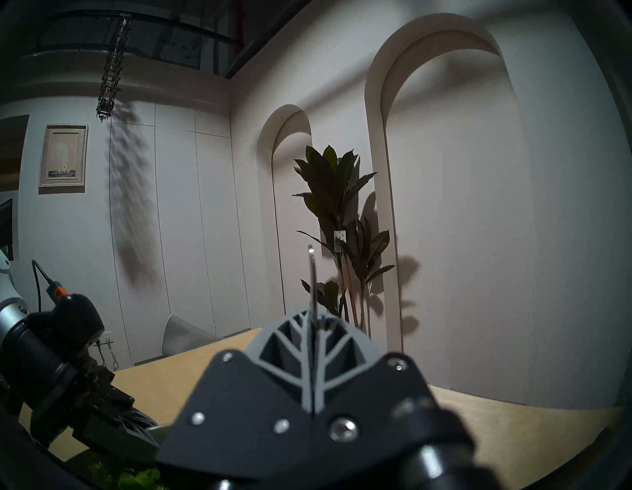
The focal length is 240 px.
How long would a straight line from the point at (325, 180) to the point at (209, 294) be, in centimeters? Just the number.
180
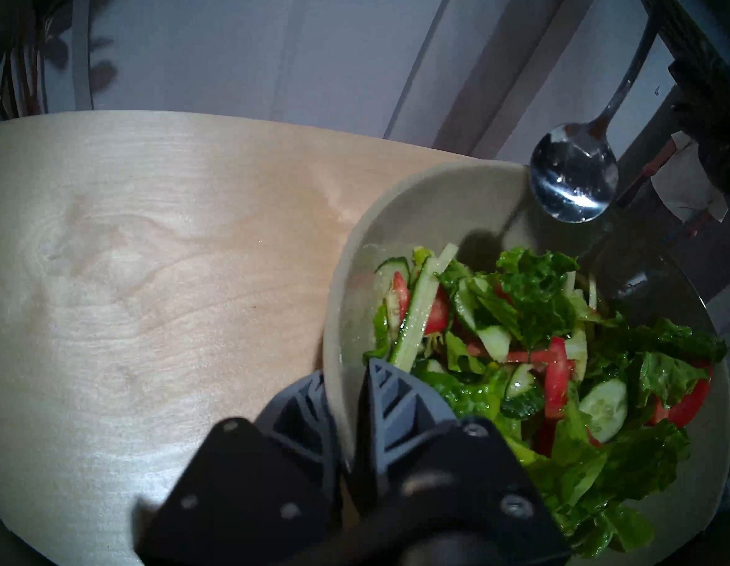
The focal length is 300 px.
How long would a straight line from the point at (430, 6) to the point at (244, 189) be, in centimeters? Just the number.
130
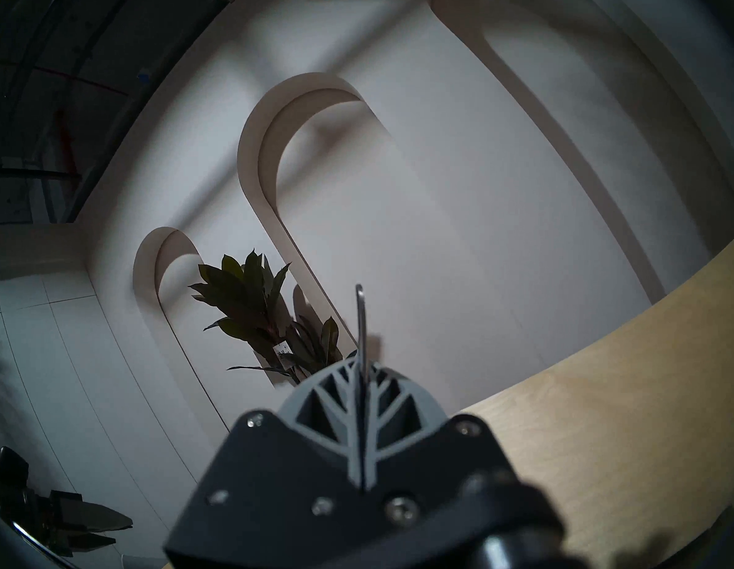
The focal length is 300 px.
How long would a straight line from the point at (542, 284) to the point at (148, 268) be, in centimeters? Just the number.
257
